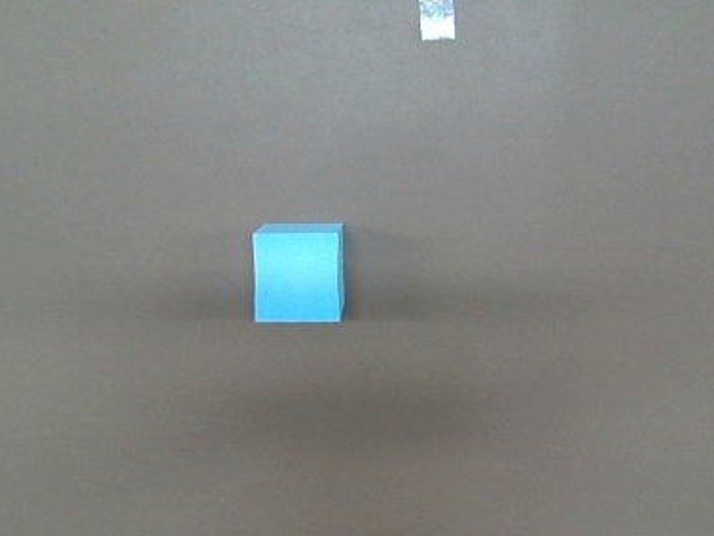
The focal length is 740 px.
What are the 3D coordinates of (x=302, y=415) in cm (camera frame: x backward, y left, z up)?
(-57.3, 4.3, -11.6)

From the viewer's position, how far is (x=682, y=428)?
22.33 inches

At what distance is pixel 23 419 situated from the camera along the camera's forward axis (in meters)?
0.577

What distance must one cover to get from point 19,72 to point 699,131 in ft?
1.607

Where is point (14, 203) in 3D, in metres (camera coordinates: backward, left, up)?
(-0.548, 0.251, 0.047)

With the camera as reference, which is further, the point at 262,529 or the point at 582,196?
the point at 262,529

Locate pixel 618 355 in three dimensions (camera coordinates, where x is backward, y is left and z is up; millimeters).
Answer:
(-558, -202, -68)

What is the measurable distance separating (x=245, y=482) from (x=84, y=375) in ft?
0.492

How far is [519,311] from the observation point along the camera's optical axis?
554 mm

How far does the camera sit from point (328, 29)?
0.522 metres

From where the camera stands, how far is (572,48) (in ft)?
1.707

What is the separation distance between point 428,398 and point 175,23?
331 millimetres

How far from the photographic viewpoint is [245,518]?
0.588 meters

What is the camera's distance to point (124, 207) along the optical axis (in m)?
0.547

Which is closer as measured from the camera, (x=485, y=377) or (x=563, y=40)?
(x=563, y=40)

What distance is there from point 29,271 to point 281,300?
0.673ft

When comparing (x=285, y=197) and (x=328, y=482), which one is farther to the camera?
(x=328, y=482)

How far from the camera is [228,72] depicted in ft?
1.735

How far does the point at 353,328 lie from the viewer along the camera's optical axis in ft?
1.837

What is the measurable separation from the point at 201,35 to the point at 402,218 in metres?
0.192

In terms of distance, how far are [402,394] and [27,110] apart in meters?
0.345
